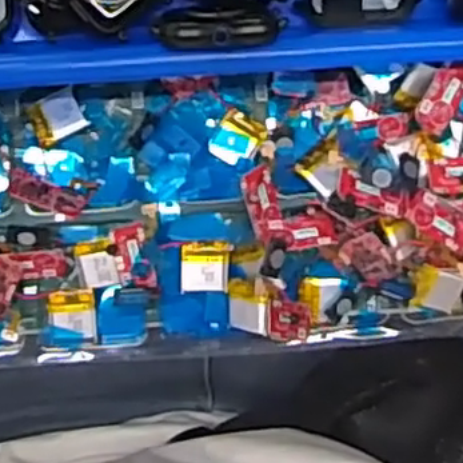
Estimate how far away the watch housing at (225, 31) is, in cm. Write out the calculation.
Edge pixels: (151, 28), (282, 28)
Actual size ≈ 4.8 cm
Size in pixels = 282 - 151 = 131 px
Focal length ≈ 830 px
Depth = focal length * actual size / size in pixels = 830 * 4.8 / 131 = 30.4 cm
